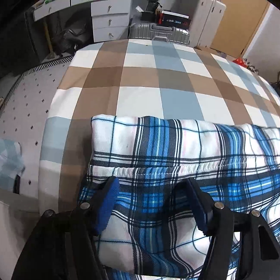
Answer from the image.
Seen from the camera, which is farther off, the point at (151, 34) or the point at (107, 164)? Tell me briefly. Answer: the point at (151, 34)
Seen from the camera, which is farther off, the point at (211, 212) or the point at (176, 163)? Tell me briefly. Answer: the point at (176, 163)
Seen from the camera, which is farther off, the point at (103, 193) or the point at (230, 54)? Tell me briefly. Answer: the point at (230, 54)
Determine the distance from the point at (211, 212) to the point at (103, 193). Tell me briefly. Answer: About 7cm apart.
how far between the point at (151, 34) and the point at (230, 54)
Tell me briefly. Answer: Approximately 153cm.
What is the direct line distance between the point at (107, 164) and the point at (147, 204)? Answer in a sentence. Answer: It's about 5cm.
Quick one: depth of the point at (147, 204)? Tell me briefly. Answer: 10cm or so.
